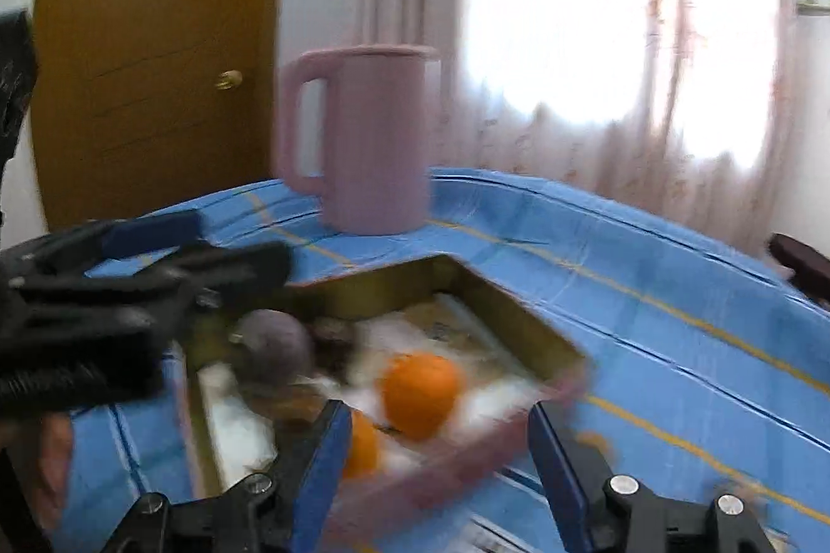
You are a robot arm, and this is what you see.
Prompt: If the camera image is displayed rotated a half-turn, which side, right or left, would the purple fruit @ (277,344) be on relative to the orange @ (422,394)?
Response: right

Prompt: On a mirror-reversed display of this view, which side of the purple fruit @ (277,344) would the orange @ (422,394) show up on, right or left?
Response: left

